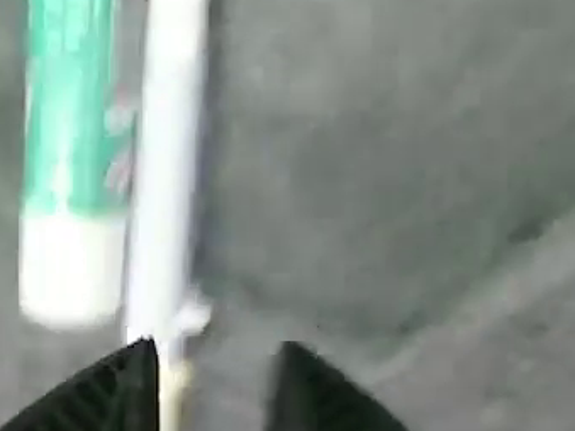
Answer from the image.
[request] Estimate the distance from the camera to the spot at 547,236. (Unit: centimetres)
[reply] 16.5 centimeters.
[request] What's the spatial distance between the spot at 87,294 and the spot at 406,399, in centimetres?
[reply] 7.5 centimeters.
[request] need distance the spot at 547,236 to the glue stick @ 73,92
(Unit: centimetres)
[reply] 10.1 centimeters.
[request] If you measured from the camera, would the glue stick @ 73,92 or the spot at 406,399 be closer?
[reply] The glue stick @ 73,92.
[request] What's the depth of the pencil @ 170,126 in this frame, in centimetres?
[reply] 14.6 centimeters.
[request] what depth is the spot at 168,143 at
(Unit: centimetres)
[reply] 14.6 centimeters.
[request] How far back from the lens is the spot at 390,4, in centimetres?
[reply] 15.1 centimeters.
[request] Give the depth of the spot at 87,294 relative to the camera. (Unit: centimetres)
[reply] 15.3 centimeters.
